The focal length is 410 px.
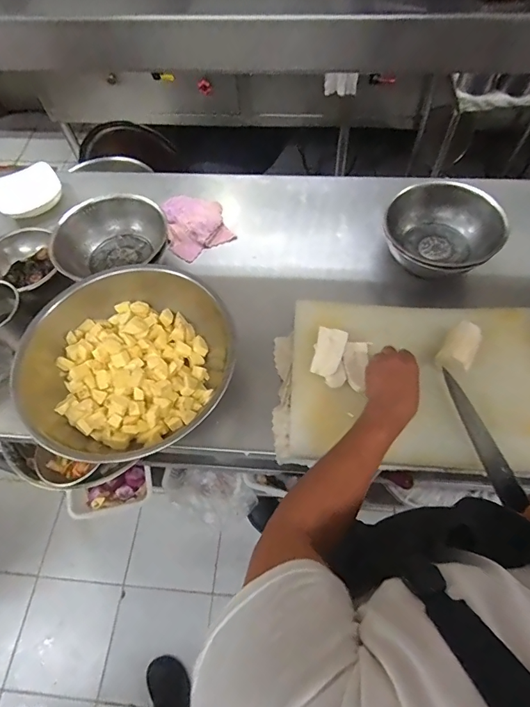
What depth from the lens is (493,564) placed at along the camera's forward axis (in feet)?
0.98

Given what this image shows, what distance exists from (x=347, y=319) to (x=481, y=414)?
274 millimetres

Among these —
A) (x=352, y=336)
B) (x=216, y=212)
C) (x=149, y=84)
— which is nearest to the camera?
(x=352, y=336)

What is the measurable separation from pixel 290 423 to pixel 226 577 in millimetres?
966

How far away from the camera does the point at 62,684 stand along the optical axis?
4.308ft

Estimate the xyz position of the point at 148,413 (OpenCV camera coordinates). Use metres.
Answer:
(-0.194, 0.100, 0.679)

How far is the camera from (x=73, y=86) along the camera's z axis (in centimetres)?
186.4

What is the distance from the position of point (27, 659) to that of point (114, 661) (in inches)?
11.54

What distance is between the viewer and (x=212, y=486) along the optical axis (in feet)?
3.95

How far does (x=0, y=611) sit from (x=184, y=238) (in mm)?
1392

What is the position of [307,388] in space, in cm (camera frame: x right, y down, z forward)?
(7.4, 5.9, 69.7)

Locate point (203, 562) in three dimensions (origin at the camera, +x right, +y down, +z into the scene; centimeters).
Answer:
(-22.4, 76.9, 149.9)

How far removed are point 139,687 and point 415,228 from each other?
1512 mm

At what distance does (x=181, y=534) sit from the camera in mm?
1516

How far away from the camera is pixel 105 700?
4.050 feet

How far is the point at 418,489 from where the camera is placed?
1.12 m

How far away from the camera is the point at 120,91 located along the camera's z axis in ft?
6.22

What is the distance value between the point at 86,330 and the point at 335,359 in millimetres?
450

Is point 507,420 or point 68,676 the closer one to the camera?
point 507,420

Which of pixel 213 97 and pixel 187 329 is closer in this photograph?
pixel 187 329

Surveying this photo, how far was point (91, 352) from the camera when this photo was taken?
0.72m

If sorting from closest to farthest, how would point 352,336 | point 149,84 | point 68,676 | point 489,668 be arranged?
point 489,668
point 352,336
point 68,676
point 149,84

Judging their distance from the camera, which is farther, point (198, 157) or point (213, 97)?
point (198, 157)
